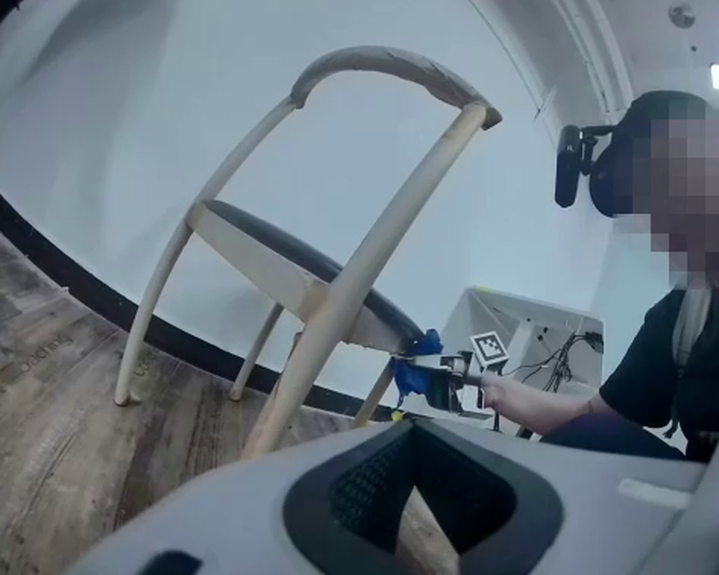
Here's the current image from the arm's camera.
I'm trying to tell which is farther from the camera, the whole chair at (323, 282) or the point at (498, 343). the point at (498, 343)
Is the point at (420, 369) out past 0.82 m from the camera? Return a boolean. false
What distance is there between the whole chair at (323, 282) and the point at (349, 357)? 0.684 m
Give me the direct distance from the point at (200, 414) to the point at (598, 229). 3.332 m
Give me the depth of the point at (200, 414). 0.456 m
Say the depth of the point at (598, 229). 1.662 m
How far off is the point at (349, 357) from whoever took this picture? 0.832 m
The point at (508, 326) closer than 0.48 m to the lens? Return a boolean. false
